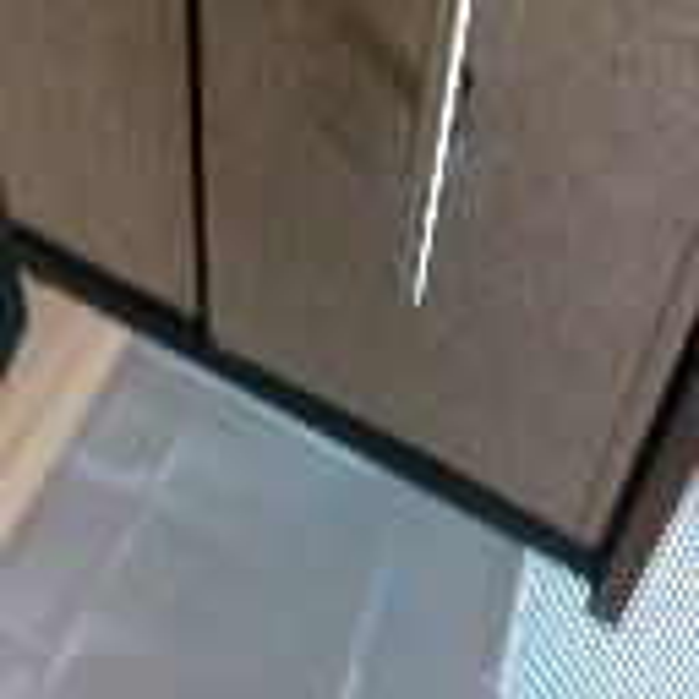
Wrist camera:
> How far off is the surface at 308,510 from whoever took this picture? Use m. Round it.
The distance from the camera to the surface at 308,510 is 0.64 meters.
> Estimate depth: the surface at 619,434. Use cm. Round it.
The camera sees the surface at 619,434 at a depth of 26 centimeters.
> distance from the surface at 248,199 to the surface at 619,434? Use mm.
From the surface at 248,199 to the surface at 619,434 it is 166 millimeters.
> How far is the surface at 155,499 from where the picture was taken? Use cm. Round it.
Relative to the camera, the surface at 155,499 sits at a depth of 63 centimeters.
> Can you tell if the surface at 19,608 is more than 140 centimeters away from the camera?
No.
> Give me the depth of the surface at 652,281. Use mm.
The surface at 652,281 appears at a camera distance of 232 millimeters.
